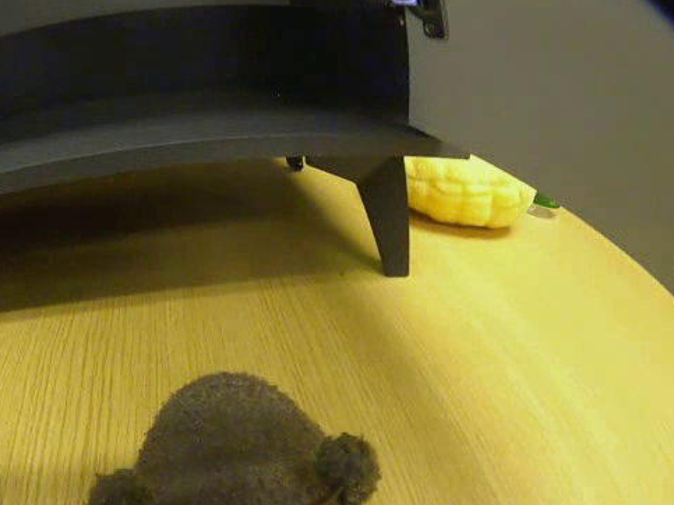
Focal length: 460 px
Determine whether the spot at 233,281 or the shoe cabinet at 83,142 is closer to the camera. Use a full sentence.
Between the shoe cabinet at 83,142 and the spot at 233,281, the nearer to the camera turns out to be the shoe cabinet at 83,142.

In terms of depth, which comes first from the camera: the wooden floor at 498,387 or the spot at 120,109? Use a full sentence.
Of the wooden floor at 498,387 and the spot at 120,109, the lower depth value goes to the wooden floor at 498,387.

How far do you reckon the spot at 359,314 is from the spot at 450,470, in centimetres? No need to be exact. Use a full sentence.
Measured in 3D, the distance from the spot at 359,314 to the spot at 450,470 is 13 cm.

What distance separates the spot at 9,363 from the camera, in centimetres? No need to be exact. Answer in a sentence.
The camera's distance to the spot at 9,363 comes out to 21 cm.

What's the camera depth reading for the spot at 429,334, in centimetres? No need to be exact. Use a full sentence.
The spot at 429,334 lies at roughly 29 cm from the camera.

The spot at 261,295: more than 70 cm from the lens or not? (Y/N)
N.

